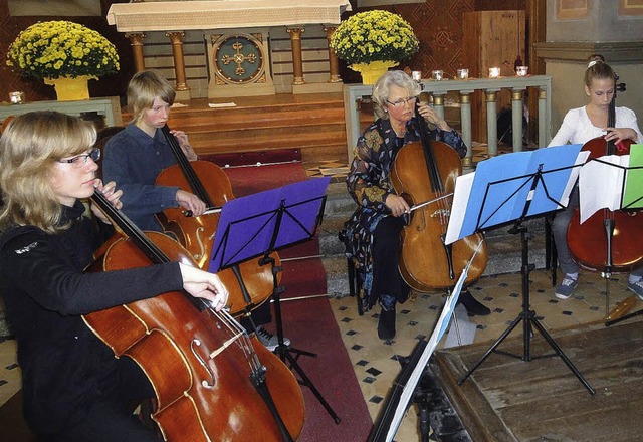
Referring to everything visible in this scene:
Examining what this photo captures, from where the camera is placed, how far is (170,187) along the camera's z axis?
2.86 meters

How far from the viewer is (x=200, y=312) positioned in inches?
75.7

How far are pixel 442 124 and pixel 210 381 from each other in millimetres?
2278

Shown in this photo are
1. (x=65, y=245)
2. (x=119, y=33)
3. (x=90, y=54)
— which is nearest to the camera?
(x=65, y=245)

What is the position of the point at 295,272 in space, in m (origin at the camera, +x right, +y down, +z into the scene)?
(-0.17, 0.35, 4.25)

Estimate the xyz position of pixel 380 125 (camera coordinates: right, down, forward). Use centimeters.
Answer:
(33, -55, 359)

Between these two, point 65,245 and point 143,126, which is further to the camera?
point 143,126

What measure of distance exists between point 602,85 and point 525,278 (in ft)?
5.62

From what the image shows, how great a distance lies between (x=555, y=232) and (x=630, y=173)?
1.19 meters

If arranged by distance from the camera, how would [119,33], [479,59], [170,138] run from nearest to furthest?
[170,138]
[479,59]
[119,33]

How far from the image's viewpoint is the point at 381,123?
3.59m

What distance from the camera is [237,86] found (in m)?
8.11

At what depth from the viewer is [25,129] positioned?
172 cm

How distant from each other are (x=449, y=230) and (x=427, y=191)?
2.94 ft

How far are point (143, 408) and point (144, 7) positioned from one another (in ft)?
19.3

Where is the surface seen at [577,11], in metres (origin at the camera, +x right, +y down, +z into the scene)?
(2.02, -1.66, 4.99)

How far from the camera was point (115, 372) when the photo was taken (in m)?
1.99

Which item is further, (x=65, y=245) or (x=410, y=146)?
(x=410, y=146)

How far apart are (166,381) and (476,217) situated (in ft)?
4.13

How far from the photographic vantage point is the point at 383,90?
3.47 meters

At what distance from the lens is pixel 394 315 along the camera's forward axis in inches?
140

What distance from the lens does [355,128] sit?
4914 millimetres

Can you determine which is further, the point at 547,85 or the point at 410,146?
the point at 547,85
